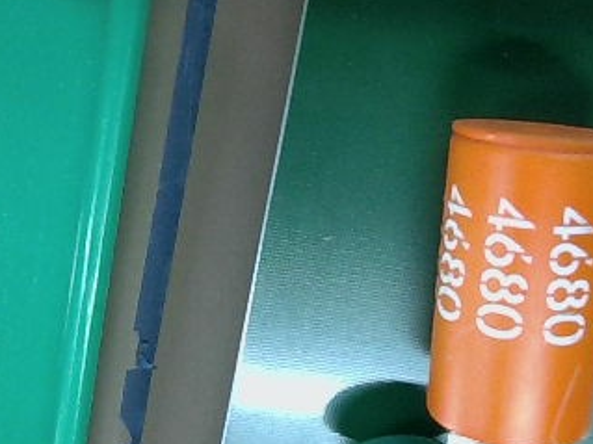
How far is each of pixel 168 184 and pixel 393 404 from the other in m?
0.124

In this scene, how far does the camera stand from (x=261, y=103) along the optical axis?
316mm

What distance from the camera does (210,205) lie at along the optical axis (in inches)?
12.84

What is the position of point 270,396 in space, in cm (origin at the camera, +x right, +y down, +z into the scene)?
(-0.8, 5.3, 26.1)

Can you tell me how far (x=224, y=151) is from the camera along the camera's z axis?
322mm

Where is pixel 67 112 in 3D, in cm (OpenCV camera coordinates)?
(-8.1, -3.9, 32.2)

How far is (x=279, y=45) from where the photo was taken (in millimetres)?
312

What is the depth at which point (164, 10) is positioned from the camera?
31.6 cm

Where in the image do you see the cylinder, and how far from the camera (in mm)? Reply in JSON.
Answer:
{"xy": [527, 287], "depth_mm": 202}

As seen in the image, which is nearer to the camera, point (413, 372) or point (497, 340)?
point (497, 340)

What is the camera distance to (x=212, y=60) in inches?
12.46

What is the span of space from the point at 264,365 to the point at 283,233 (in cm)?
4.1

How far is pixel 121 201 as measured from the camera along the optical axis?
33.1cm

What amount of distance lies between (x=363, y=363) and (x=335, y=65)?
8.6 cm

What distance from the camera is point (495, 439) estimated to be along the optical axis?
212mm

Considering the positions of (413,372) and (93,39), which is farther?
(93,39)

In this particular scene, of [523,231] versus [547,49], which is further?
[547,49]

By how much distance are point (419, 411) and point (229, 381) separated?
4.10 inches
